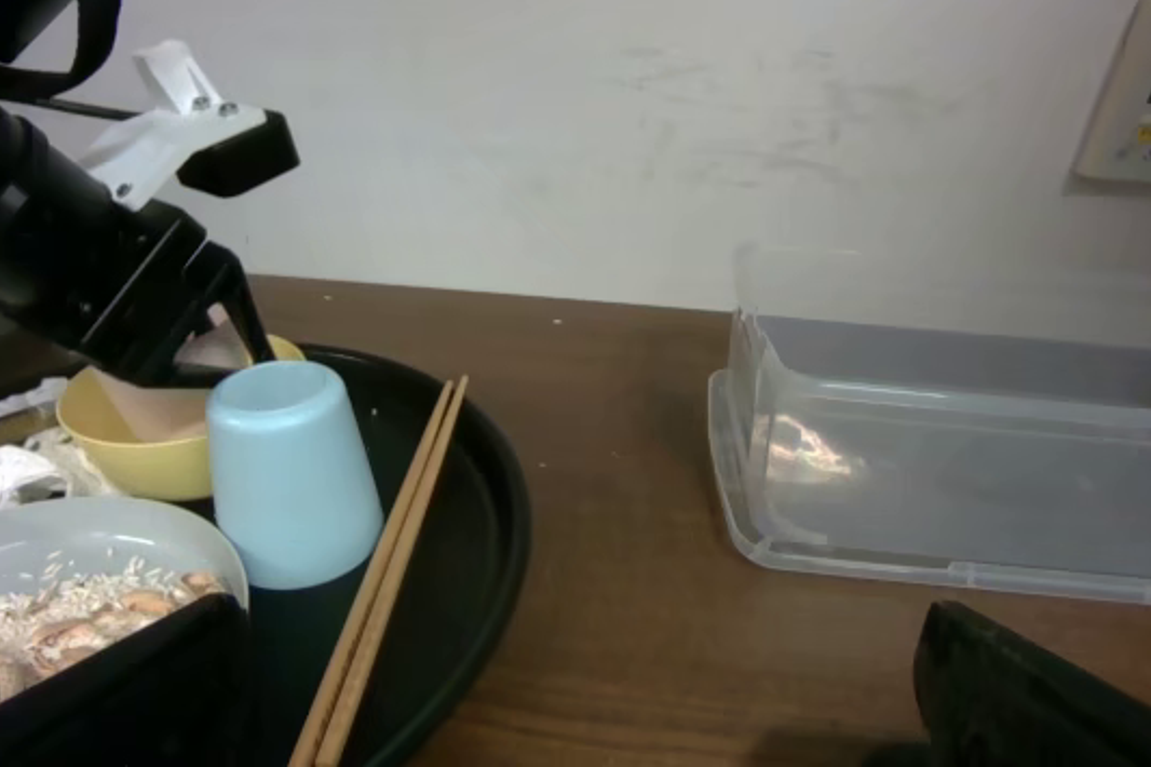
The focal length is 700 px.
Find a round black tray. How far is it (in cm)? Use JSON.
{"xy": [467, 564], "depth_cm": 33.6}
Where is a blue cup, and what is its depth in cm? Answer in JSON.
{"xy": [299, 517], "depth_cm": 30.4}
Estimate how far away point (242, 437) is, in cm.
28.6
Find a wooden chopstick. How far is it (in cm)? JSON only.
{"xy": [322, 703], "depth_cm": 25.8}
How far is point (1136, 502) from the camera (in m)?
0.31
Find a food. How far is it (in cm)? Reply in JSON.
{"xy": [11, 644], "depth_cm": 27.0}
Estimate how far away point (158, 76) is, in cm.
29.3
